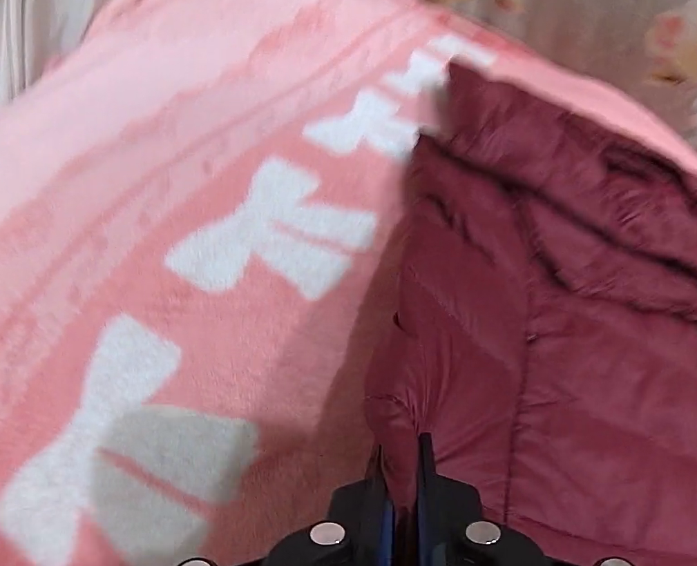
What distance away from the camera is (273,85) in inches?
13.52

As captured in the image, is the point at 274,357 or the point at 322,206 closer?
the point at 274,357

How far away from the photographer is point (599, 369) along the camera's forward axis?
17.3cm

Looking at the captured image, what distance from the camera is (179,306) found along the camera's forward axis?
17.8 centimetres

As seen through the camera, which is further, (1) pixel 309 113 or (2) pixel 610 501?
(1) pixel 309 113

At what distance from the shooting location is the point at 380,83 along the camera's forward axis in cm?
38.2

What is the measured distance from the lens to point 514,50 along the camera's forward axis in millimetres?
553

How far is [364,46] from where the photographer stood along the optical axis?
1.391 feet

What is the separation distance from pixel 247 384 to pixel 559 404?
0.129m

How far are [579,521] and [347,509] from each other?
10.7 centimetres

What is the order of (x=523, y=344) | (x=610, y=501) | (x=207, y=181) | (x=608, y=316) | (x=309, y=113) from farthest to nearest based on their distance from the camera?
(x=309, y=113)
(x=207, y=181)
(x=608, y=316)
(x=523, y=344)
(x=610, y=501)

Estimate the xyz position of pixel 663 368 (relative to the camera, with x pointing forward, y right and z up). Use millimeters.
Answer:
(179, 166, -41)

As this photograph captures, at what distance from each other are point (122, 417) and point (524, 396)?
160 mm

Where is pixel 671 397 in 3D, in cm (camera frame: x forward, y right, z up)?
(16.7, 16.5, -5.4)

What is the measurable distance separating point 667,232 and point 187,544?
1.066 feet

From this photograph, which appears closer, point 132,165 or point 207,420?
point 207,420

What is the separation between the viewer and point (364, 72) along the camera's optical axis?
1.289 ft

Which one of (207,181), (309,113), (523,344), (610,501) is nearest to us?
(610,501)

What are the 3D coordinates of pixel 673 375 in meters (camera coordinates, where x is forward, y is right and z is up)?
(0.177, 0.173, -0.044)

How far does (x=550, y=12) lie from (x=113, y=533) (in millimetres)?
716

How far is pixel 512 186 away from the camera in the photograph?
0.249 meters

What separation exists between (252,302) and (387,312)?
0.062 m

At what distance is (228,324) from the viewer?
17.7cm
